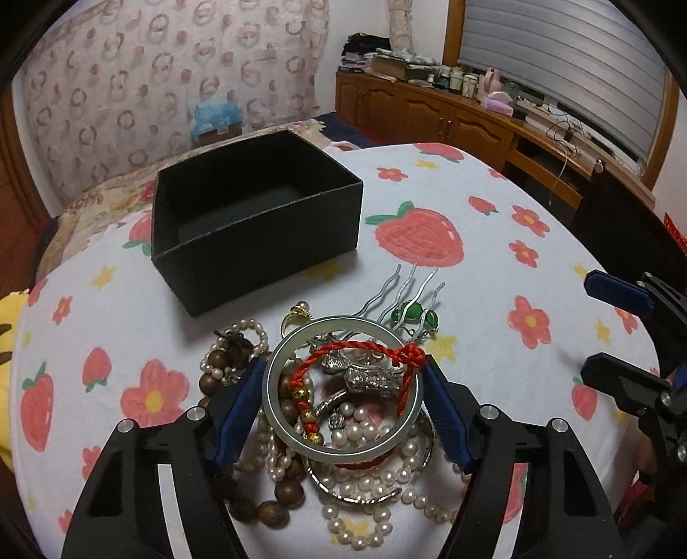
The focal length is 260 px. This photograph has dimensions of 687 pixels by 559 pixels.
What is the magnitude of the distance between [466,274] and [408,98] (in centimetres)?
159.0

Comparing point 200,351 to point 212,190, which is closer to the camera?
point 200,351

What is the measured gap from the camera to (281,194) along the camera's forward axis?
0.785ft

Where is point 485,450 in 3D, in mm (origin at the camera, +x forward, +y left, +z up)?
(55, -39, -43)

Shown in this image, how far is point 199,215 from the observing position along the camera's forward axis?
215mm

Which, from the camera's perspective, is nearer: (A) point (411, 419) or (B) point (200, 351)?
(A) point (411, 419)

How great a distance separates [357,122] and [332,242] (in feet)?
6.70

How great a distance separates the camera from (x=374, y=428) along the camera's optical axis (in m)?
0.12

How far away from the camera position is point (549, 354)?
0.479 feet

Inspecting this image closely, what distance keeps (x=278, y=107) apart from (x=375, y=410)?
2143 millimetres

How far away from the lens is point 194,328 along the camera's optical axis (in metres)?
0.15

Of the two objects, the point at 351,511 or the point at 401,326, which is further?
the point at 401,326

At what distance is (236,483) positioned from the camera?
9.8cm

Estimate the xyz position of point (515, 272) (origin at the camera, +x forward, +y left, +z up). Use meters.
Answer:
(0.192, -0.148, 0.017)

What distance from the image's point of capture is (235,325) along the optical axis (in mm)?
151

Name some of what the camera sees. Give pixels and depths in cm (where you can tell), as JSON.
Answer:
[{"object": "black box", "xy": [257, 254], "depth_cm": 14.6}, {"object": "pale green bangle", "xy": [341, 447]}, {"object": "silver hair comb", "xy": [423, 293], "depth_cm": 17.4}]

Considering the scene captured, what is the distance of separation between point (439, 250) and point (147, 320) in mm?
230

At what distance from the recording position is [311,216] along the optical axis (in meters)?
0.15
